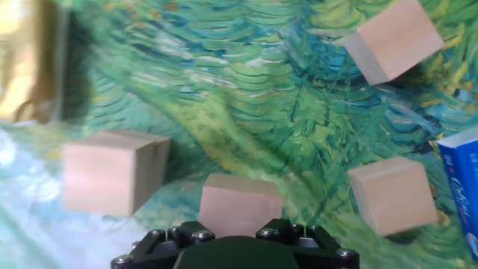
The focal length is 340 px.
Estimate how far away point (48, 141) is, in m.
0.398
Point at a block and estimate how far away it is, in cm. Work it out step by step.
Position in the image: (389, 182)
Edge pixels: (383, 160), (402, 230)
Size in the image = √((402 − 383)² + (230 − 160)²) = 73 px
True size ≈ 7.4 cm
Depth = focal length × true size / size in the image = 340 × 7.4 / 73 = 34.5 cm
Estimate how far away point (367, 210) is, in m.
0.350
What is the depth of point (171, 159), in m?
0.394
